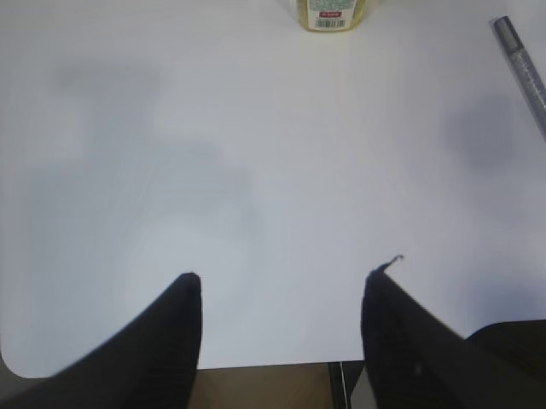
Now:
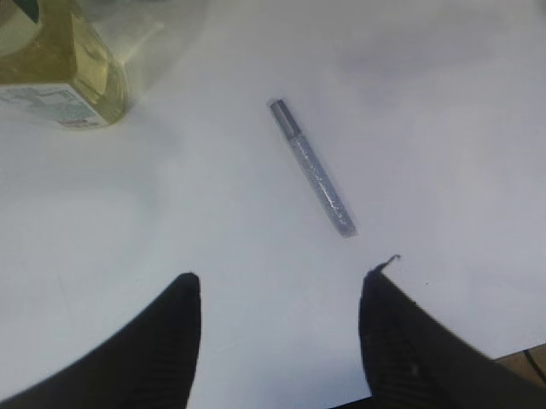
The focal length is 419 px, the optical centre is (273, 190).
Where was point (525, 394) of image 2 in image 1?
on the gripper
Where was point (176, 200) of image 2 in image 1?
[395, 99]
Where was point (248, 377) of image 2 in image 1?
[445, 269]
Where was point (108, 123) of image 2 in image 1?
[348, 27]
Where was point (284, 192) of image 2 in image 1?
[498, 103]
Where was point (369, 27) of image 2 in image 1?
out of view
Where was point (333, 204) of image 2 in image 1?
out of view
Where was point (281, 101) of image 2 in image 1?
[506, 17]
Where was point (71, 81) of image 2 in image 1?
out of view
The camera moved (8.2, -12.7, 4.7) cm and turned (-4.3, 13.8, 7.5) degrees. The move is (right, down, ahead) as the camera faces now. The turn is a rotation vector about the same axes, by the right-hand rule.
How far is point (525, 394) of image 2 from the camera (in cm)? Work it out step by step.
Match in image 1: it moves with the camera, so can't triangulate
Estimated depth ≈ 6.4 cm
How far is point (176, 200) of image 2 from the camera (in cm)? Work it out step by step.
Match in image 1: (395, 99)
Lens distortion: small
With the camera's turn undone = (395, 99) rotated by (4.3, -13.8, -7.5) degrees = (278, 61)
Disparity in y = 61 − 200 = -139 px
Pixels from centre = 61 − 190 = -129 px
Depth = (focal length × move down − pixels from centre × move ahead) ÷ disparity = (419 × (-12.7) − (-129) × 4.7) ÷ (-139) = (-5321.3 − (-606.3)) ÷ (-139) = -4715 ÷ (-139) = 33.9 cm
